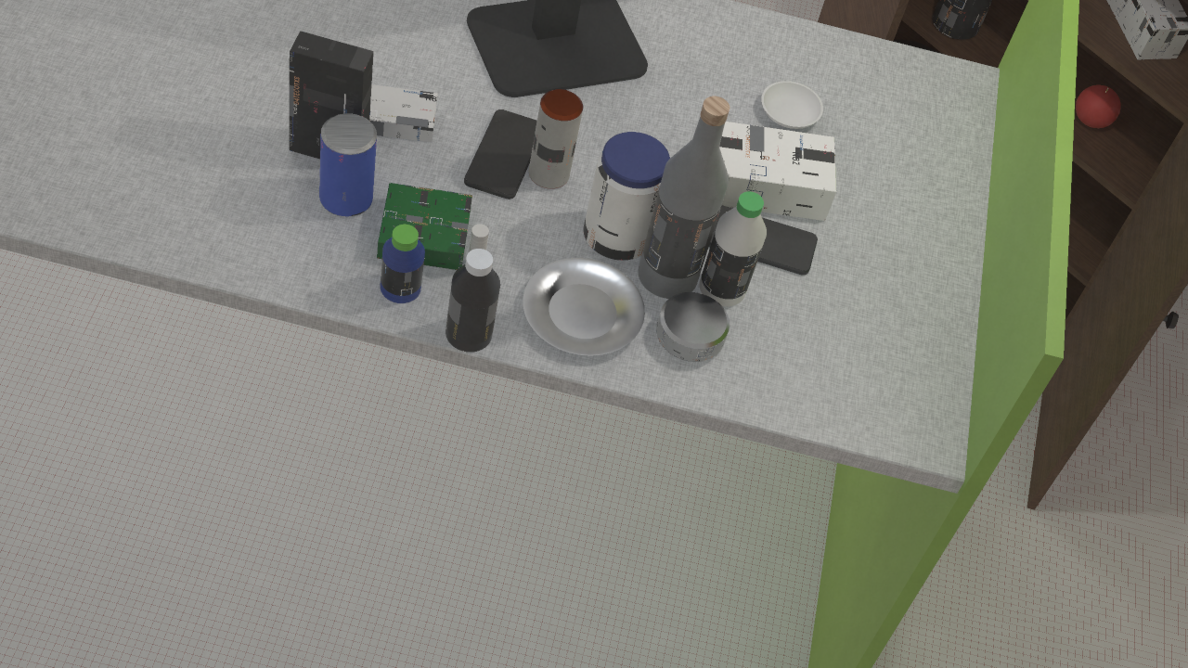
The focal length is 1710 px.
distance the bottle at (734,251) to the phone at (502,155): 0.4 meters.
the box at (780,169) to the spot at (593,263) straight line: 0.3 meters.
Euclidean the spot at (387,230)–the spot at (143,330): 1.1 meters.
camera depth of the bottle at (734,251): 2.0 meters.
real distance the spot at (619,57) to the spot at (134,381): 1.1 meters.
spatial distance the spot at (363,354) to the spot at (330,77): 1.0 meters.
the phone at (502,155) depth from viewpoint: 2.2 meters.
